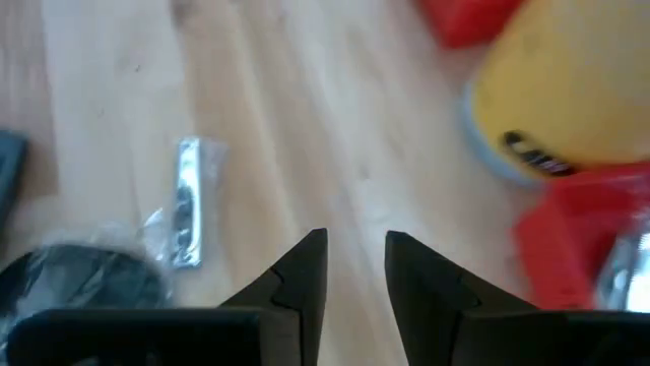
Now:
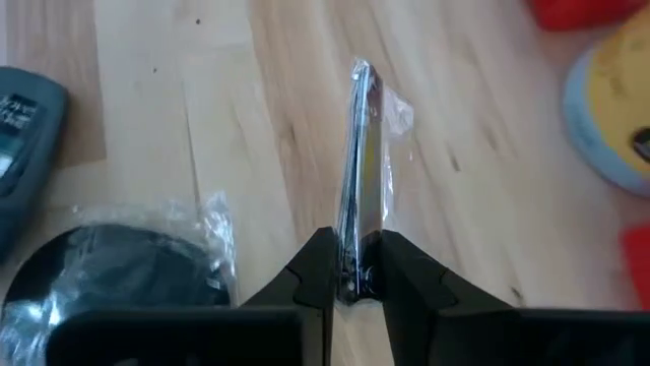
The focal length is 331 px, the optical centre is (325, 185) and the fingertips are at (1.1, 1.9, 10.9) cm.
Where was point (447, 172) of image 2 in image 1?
[356, 180]
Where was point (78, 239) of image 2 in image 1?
[37, 259]
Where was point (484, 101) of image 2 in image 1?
[390, 115]
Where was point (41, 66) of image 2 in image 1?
[3, 121]
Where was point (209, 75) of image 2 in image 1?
[147, 114]
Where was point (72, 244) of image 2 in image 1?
[30, 264]
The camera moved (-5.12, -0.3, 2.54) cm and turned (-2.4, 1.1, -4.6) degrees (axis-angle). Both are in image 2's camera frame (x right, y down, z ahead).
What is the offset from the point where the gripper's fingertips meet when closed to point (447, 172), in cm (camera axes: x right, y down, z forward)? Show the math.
Same point in image 1: (356, 180)
Lens distortion: small
Corrected for the turn = (356, 180) rotated by (2.4, -1.1, 4.6) degrees = (351, 168)
Disparity in x = 351 − 447 = -96 px
Pixels from centre = 351 − 325 = 26 px
Depth = (focal length × move right − pixels from centre × move ahead) ÷ disparity = (331 × (-5.12) − 26 × 2.54) ÷ (-96) = (-1694.72 − 66.04) ÷ (-96) = -1760.76 ÷ (-96) = 18.3 cm
Right of the camera = (x − centre x) × depth ÷ focal length = (447 − 325) × 18.3 ÷ 331 = 6.7 cm
Down from the camera = (y − centre y) × depth ÷ focal length = (172 − 185) × 18.3 ÷ 331 = -0.7 cm
From the fingertips = (right, down, depth) − fingertips = (6.7, -0.7, 18.3) − (1.1, 1.9, 10.9) = (5.6, -2.6, 7.4) cm
Is that point where the fingertips would close? no
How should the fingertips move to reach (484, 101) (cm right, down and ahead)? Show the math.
Same point in image 1: (390, 115)
Lens distortion: small
Corrected for the turn = (390, 115) rotated by (2.4, -1.1, 4.6) degrees = (390, 106)
Disparity in x = 390 − 484 = -94 px
Pixels from centre = 390 − 325 = 65 px
Depth = (focal length × move right − pixels from centre × move ahead) ÷ disparity = (331 × (-5.12) − 65 × 2.54) ÷ (-94) = (-1694.72 − 165.1) ÷ (-94) = -1859.82 ÷ (-94) = 19.8 cm
Right of the camera = (x − centre x) × depth ÷ focal length = (484 − 325) × 19.8 ÷ 331 = 9.5 cm
Down from the camera = (y − centre y) × depth ÷ focal length = (101 − 185) × 19.8 ÷ 331 = -5.0 cm
From the fingertips = (right, down, depth) − fingertips = (9.5, -5.0, 19.8) − (1.1, 1.9, 10.9) = (8.4, -6.9, 8.9) cm
Is that point where the fingertips would close? no
